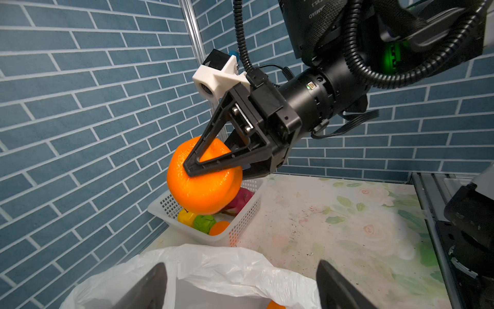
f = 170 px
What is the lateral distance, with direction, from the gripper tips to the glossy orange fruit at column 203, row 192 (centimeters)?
left by 3.0
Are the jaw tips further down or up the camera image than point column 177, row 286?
up
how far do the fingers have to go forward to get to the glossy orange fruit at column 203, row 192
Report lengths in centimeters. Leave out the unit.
6.3
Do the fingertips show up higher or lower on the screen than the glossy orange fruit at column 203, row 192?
lower
